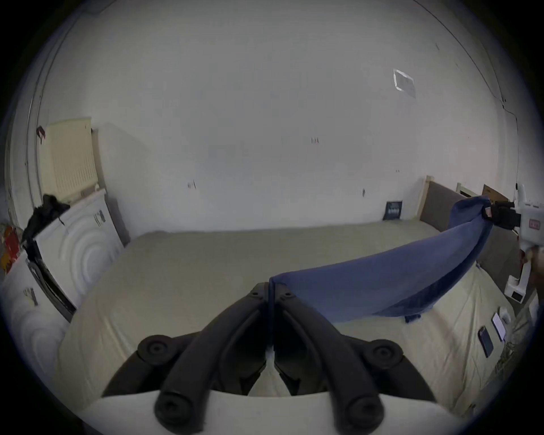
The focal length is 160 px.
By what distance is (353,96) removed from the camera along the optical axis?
62.1 cm

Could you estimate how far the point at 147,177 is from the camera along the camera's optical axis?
0.726m

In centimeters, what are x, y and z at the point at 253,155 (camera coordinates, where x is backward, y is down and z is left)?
(-74.1, -30.5, 9.4)

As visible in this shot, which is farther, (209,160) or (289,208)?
(289,208)

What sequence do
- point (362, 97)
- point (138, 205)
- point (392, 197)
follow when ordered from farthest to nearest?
point (392, 197), point (138, 205), point (362, 97)

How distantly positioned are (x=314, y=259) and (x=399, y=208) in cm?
85.2

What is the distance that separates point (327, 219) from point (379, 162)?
0.488 meters

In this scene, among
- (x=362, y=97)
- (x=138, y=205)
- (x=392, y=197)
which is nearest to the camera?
(x=362, y=97)

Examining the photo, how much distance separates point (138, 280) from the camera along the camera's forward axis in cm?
47.3

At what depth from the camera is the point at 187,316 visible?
0.380 meters

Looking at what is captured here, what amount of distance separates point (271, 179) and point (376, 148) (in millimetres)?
645

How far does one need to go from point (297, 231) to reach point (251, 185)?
338 millimetres

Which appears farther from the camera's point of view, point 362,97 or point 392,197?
point 392,197

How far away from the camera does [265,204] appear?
85.3 cm

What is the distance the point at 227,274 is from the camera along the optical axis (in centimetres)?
55.9

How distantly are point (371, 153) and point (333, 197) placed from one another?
1.166 ft

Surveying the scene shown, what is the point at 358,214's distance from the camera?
3.058ft

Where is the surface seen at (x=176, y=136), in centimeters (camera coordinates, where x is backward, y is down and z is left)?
(-65.4, -41.6, 48.8)

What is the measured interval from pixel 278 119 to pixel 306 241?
60.4 cm

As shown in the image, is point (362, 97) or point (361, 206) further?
point (361, 206)

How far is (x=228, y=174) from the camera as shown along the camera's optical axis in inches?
30.30

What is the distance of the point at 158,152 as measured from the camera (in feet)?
2.214

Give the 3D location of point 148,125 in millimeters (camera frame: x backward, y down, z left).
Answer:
(-598, -499, 667)
